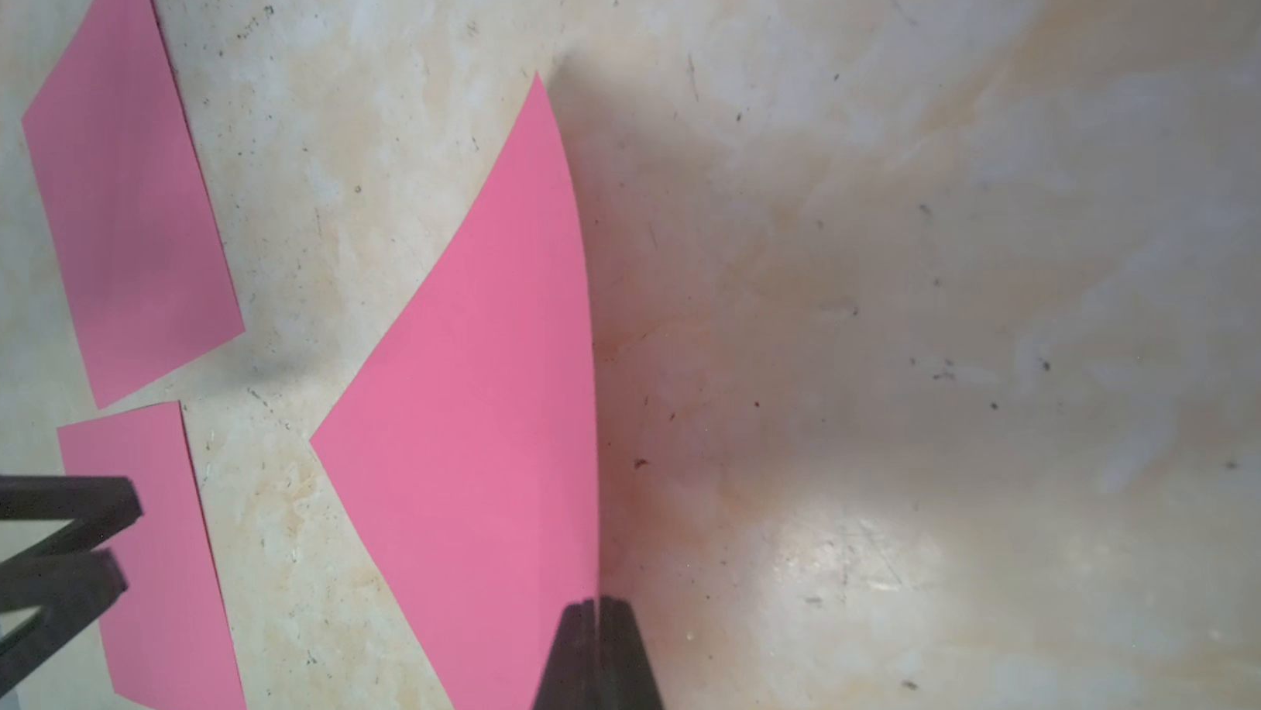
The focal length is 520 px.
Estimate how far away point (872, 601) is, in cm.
13.2
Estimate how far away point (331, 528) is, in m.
0.24
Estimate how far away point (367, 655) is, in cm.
23.5
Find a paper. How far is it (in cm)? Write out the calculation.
Position in the image: (154, 305)
Opposite edges: (77, 31), (171, 370)
Size in pixels = √((171 - 77)² + (370 - 31)²) = 352 px
True size ≈ 18.7 cm
Distance from the camera = focal length · true size / size in pixels = 520 · 18.7 / 352 = 27.6 cm
